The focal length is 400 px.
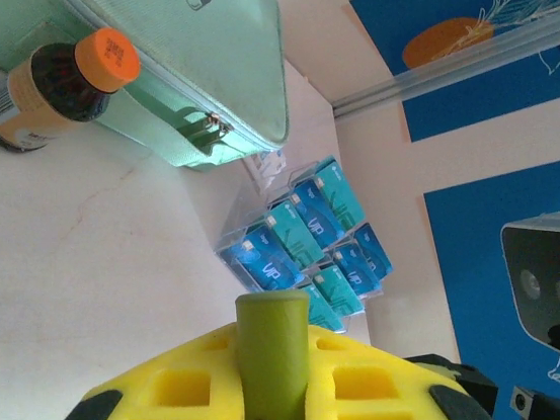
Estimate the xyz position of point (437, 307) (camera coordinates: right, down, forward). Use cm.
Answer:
(28.5, 17.5, 73.1)

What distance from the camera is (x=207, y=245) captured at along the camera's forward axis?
37.8cm

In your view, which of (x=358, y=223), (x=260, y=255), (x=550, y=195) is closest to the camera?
(x=260, y=255)

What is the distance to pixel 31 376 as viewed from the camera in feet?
0.721

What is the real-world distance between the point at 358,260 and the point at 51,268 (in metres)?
0.325

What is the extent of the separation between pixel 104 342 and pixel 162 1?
0.767 feet

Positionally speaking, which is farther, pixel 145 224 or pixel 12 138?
pixel 145 224

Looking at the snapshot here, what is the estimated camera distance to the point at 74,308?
250 mm

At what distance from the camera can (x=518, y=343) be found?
0.663 meters

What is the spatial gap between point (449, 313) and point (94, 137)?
0.659 m

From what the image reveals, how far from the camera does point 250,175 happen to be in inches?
18.77

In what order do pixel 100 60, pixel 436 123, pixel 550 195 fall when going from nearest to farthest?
pixel 100 60 < pixel 550 195 < pixel 436 123

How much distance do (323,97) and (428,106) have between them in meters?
0.218

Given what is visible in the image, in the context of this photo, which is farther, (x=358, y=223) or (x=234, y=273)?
(x=358, y=223)

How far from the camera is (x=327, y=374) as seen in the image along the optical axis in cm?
7.0

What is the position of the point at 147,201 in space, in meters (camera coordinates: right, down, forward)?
(-0.109, -0.007, 0.325)

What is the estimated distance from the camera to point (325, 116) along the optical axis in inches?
30.76

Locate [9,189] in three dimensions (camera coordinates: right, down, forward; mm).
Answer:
(-162, -12, 231)

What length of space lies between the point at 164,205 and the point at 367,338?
47.5 cm

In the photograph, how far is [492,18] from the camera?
0.696m

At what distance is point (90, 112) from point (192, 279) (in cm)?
18.1

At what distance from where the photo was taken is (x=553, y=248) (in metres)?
0.132

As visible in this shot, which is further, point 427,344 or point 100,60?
point 427,344
